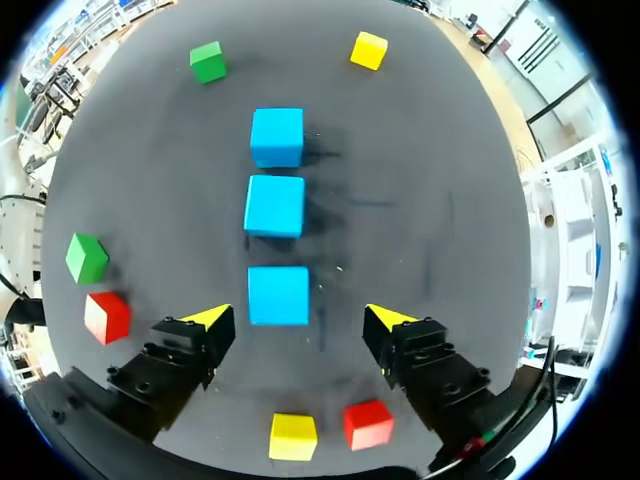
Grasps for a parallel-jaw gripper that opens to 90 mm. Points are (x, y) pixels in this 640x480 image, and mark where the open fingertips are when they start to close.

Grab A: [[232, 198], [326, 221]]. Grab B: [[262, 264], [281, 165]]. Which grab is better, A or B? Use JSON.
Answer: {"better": "A", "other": "blocked"}

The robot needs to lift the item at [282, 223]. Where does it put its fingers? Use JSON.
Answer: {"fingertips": [[236, 211], [319, 215]]}

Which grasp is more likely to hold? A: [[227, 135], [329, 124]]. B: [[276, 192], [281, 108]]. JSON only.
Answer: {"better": "A", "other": "blocked"}

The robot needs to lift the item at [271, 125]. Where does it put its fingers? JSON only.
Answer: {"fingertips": [[242, 146], [317, 146]]}

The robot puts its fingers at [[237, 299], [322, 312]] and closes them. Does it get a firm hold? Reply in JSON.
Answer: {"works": true}

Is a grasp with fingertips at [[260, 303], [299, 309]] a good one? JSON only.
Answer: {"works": false, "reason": "too_narrow"}

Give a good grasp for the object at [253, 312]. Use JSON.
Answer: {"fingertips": [[238, 290], [323, 290]]}

